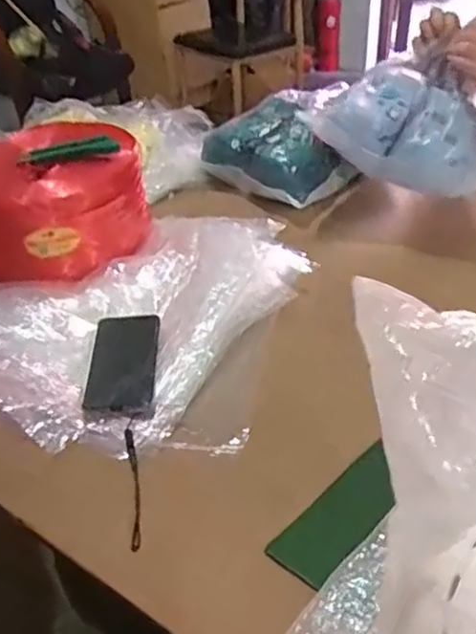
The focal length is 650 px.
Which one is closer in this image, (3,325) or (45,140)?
(3,325)

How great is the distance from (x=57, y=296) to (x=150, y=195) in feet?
1.24

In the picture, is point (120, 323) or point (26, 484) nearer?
point (26, 484)

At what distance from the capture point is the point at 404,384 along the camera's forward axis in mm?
395

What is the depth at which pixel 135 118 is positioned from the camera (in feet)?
4.19

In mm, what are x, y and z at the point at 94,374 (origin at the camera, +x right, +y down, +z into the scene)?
(-164, 68, 756)

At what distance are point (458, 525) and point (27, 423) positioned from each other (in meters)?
0.48

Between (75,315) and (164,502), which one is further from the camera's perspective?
(75,315)

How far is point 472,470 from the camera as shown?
35.0 cm

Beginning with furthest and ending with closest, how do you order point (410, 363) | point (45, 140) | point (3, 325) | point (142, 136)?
point (142, 136), point (45, 140), point (3, 325), point (410, 363)

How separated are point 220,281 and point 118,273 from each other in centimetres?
14.0

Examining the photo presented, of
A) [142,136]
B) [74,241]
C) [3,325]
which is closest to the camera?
[3,325]

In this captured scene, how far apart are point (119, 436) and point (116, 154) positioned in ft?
1.50

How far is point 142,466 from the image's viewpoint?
0.68 metres

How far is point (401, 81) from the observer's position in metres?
1.05

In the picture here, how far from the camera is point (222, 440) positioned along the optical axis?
0.71 m

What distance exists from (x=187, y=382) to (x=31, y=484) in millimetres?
201

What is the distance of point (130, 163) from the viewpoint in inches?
38.94

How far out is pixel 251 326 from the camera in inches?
32.67

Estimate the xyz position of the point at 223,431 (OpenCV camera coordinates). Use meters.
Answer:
(-0.017, 0.129, 0.720)

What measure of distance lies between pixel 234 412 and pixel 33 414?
21.6cm

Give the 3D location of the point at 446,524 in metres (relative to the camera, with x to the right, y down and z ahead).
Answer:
(0.121, 0.120, 0.359)

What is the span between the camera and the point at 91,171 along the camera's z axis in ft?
3.13
